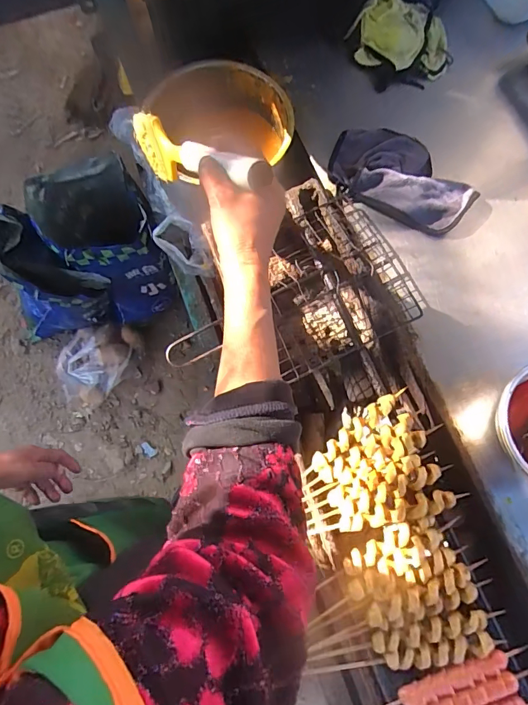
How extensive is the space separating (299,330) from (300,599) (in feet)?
1.51

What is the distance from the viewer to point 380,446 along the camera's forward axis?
1.708 feet

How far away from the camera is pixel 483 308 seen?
1.946 feet

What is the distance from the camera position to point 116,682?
161mm

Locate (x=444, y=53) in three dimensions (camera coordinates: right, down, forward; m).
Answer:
(0.280, -0.463, 0.652)

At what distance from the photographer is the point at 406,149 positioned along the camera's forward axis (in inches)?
24.33

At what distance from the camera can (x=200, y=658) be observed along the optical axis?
18.7 cm

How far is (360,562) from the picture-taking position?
490 millimetres

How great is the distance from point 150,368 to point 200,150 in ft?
3.19

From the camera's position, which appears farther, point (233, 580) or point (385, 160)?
point (385, 160)

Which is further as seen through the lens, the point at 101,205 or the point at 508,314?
the point at 101,205

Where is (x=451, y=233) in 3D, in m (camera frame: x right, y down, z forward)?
(0.273, -0.172, 0.611)

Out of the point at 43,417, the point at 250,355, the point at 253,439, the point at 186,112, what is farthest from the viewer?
the point at 43,417

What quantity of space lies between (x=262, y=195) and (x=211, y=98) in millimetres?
434

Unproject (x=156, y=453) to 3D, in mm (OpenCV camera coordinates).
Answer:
(-322, 301, 1255)

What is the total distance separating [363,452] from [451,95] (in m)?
0.58

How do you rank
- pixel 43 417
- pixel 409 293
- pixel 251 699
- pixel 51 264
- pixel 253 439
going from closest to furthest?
pixel 251 699, pixel 253 439, pixel 409 293, pixel 51 264, pixel 43 417

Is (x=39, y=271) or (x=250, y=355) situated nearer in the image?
(x=250, y=355)

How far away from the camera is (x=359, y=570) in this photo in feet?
1.59

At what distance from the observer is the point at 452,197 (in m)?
0.61

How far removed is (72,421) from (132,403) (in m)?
0.18

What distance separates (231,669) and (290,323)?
1.650 ft

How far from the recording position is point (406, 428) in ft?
1.70
